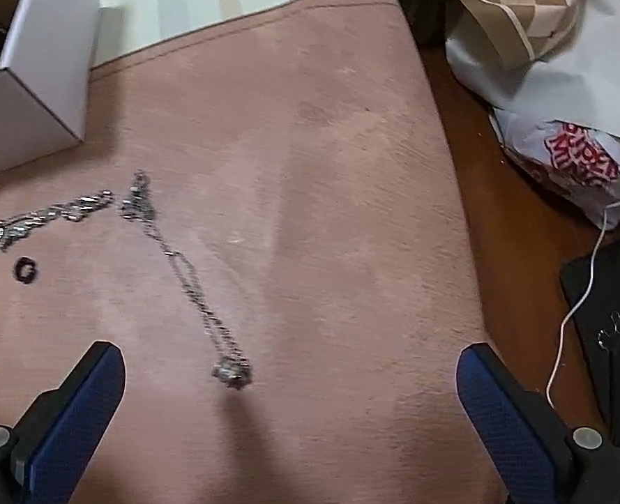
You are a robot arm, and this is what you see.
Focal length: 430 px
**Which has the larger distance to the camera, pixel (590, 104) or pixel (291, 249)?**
Pixel (590, 104).

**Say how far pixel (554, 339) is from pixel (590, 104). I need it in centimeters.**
34.6 centimeters.

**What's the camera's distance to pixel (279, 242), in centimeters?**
18.2 centimeters.

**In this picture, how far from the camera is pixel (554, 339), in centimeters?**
57.2 centimeters.

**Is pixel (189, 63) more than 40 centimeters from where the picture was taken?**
No.

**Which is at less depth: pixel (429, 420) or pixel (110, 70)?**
Pixel (429, 420).

